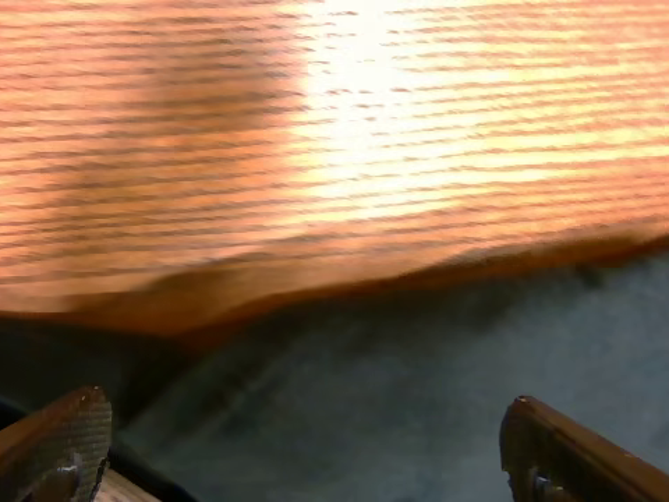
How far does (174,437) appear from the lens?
139mm

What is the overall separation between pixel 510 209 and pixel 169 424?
13.0 cm

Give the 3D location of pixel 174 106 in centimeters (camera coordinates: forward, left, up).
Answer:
(12.7, 4.6, 4.1)

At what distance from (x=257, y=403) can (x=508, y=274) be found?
3.73 inches

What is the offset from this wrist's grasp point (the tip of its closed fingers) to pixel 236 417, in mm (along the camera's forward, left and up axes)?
(47, 25, -19)

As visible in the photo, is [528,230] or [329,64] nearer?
[329,64]

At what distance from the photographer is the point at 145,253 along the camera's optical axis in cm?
13.7

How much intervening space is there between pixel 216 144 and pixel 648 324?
16.2cm

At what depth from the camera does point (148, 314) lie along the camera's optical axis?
5.64 inches

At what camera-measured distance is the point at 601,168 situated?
0.503 ft

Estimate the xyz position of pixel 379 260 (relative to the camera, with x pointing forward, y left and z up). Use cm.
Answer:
(15.0, -1.5, -0.3)

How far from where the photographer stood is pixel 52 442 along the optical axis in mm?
72

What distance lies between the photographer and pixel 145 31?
0.394ft

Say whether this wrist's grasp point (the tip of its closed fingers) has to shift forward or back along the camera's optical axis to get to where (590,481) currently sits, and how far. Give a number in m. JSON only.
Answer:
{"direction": "back", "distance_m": 0.026}

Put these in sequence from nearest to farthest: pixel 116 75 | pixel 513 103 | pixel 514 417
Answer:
pixel 514 417, pixel 116 75, pixel 513 103

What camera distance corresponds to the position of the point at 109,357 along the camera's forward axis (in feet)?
0.463

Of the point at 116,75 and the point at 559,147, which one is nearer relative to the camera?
the point at 116,75

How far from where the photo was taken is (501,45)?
0.137 m

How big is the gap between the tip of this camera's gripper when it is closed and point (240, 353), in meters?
0.054

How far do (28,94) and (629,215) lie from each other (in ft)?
0.632

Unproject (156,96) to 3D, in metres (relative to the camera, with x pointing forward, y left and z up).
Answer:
(0.125, 0.050, 0.044)

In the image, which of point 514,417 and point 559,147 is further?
point 559,147

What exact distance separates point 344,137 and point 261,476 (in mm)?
111

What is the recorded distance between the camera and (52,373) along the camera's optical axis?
13.7cm

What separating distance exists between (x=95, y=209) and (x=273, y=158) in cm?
5.6

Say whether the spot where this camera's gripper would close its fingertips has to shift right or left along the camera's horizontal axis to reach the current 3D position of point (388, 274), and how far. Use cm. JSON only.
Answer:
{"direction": "right", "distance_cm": 2.4}

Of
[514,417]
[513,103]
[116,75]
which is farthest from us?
[513,103]
